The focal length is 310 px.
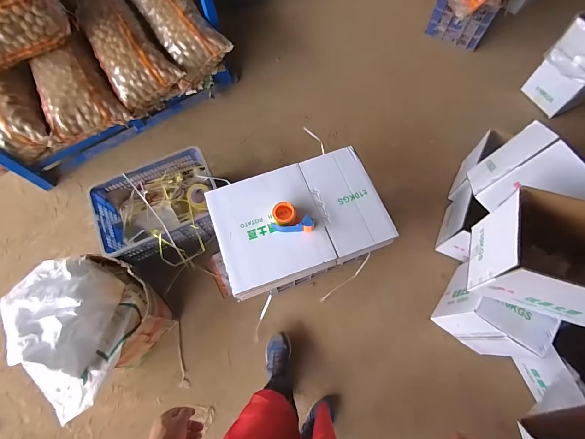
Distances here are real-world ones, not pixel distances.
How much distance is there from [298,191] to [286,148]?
2.129 feet

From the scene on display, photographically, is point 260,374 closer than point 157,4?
Yes

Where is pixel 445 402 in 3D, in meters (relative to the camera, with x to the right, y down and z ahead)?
(0.653, 0.782, 1.313)

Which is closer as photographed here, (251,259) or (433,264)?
(251,259)

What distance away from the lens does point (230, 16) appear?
6.824 feet

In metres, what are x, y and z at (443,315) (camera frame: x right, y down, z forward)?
(0.658, 0.417, 1.340)

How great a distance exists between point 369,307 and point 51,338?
127.9 cm

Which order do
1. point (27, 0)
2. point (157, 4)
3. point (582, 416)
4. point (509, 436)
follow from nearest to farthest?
1. point (582, 416)
2. point (509, 436)
3. point (27, 0)
4. point (157, 4)

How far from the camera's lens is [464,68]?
2.08 meters

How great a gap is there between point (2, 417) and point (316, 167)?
1.74m

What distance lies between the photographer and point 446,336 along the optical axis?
55.10 inches

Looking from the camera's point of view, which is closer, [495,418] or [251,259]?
[251,259]

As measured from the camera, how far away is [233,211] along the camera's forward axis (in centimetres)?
114.8

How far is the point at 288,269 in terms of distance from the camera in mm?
1123

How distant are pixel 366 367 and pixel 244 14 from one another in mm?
2311

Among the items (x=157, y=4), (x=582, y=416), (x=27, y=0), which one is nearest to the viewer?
(x=582, y=416)

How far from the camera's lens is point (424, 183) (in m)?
1.53

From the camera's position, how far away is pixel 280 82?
204.2cm

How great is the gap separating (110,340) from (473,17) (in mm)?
2540

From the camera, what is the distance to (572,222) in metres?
0.98

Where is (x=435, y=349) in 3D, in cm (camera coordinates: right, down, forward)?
(64.6, 58.9, 139.2)

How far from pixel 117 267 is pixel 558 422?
5.628 ft

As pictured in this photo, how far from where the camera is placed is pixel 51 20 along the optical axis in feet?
4.74
